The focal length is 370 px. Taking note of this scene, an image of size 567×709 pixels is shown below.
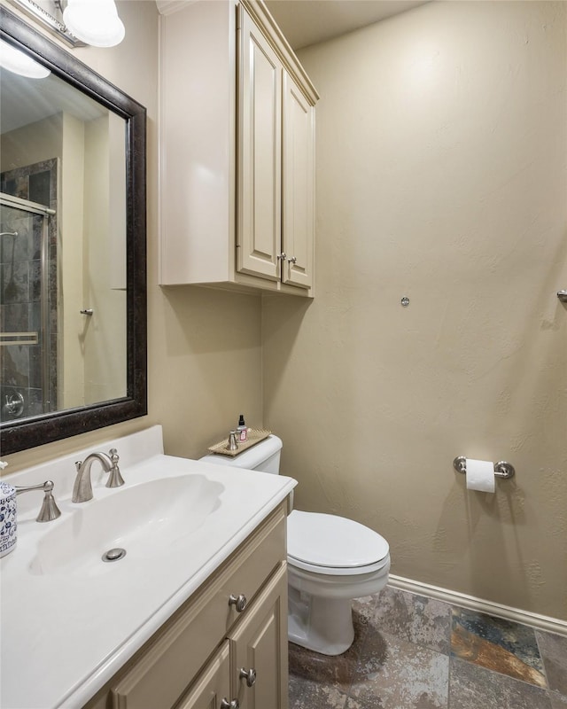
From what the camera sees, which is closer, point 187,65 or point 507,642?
point 187,65

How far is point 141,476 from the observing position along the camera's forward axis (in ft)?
3.56

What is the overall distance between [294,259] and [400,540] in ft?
4.65

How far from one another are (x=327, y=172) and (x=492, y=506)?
68.1 inches

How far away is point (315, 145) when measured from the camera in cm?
186

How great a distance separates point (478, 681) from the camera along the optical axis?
4.27ft

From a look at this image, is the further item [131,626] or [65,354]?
[65,354]

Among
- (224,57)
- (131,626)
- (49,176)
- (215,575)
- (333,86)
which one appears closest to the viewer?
(131,626)

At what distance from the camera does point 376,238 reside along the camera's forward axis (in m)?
1.75

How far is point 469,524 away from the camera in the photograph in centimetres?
162

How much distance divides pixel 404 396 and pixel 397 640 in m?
0.99

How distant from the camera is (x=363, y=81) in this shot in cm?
175

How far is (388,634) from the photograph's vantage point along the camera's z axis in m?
1.50

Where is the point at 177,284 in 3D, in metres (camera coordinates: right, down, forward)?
(-0.37, -0.25, 1.29)

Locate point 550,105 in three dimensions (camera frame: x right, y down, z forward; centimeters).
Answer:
(105, -97, 144)

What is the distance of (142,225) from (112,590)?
103 cm

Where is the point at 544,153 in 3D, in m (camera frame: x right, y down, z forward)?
(1.03, -0.80, 1.46)

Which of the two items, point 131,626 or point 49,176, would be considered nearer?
point 131,626

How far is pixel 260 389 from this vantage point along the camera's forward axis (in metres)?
2.03

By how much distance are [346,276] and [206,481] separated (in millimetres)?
1198

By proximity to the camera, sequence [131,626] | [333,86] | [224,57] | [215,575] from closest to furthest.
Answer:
[131,626] < [215,575] < [224,57] < [333,86]

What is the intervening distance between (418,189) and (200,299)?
1.10 m

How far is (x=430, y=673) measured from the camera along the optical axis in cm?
133
